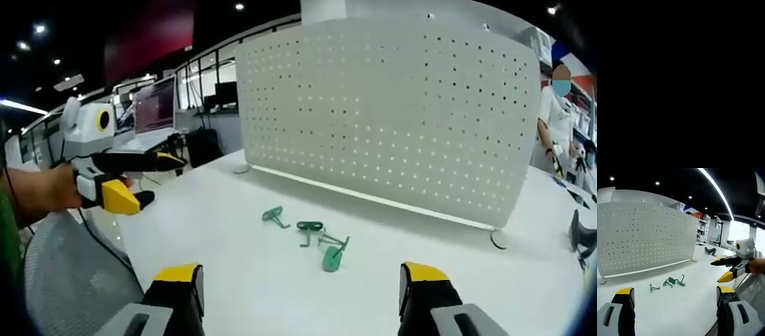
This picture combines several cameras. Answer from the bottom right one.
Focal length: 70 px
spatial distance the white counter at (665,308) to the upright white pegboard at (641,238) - 32.2 cm.
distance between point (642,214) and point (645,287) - 33.9 cm.
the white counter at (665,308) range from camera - 19.0 cm.
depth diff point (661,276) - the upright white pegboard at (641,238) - 4.8 cm.
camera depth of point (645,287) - 26.1 cm.
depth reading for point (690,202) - 350.3 cm.
